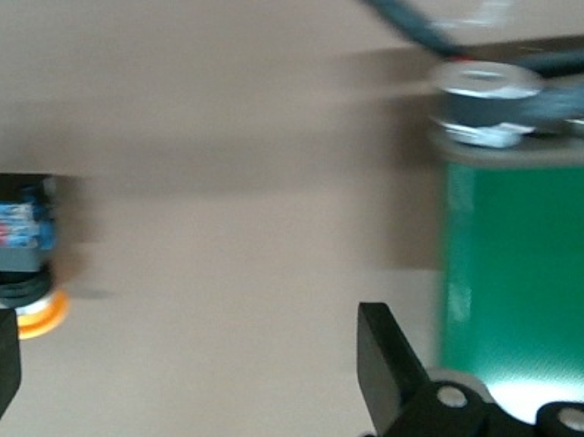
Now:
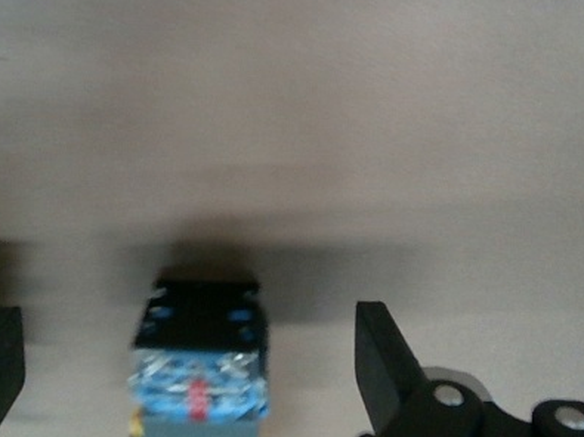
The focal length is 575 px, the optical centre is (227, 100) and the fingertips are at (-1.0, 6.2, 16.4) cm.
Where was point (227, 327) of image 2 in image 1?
[17, 192]
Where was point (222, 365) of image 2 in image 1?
[10, 212]
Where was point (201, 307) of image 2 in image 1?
[8, 184]
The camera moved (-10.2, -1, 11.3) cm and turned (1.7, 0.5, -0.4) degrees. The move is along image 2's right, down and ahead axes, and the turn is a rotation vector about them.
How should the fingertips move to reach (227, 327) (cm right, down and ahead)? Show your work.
Match in image 1: (17, 192)
Lens distortion: small
Corrected for the turn = (17, 192) rotated by (-1.7, -0.5, 0.4) degrees = (9, 208)
Disparity in x = 9 - 227 = -218 px
Pixels from centre = 9 - 227 = -218 px
Depth = (focal length * move right - pixels from centre * move ahead) / disparity = (575 * (-10.2) - (-218) * 11.3) / (-218) = (-5865 - (-2463.4)) / (-218) = -3401.6 / (-218) = 15.6 cm
Right of the camera = (x - centre x) * depth / focal length = (227 - 227) * 15.6 / 575 = 0.0 cm
Down from the camera = (y - centre y) * depth / focal length = (327 - 100) * 15.6 / 575 = 6.2 cm
Offset = (right, down, depth) - fingertips = (0.0, 6.2, 15.6) - (-1.0, 6.2, 16.4) = (1.0, 0.0, -0.8) cm
Would the fingertips close on that exact spot? yes
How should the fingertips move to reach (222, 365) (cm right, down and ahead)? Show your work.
Match in image 1: (10, 212)
Lens distortion: small
Corrected for the turn = (10, 212) rotated by (-1.7, -0.5, 0.4) degrees = (2, 229)
Disparity in x = 2 - 222 = -220 px
Pixels from centre = 2 - 227 = -225 px
Depth = (focal length * move right - pixels from centre * move ahead) / disparity = (575 * (-10.2) - (-225) * 11.3) / (-220) = (-5865 - (-2542.5)) / (-220) = -3322.5 / (-220) = 15.1 cm
Right of the camera = (x - centre x) * depth / focal length = (222 - 227) * 15.1 / 575 = -0.1 cm
Down from the camera = (y - centre y) * depth / focal length = (365 - 100) * 15.1 / 575 = 7.0 cm
Offset = (right, down, depth) - fingertips = (-0.1, 7.0, 15.1) - (-1.0, 6.2, 16.4) = (0.9, 0.8, -1.3) cm
Would the fingertips close on that exact spot? yes
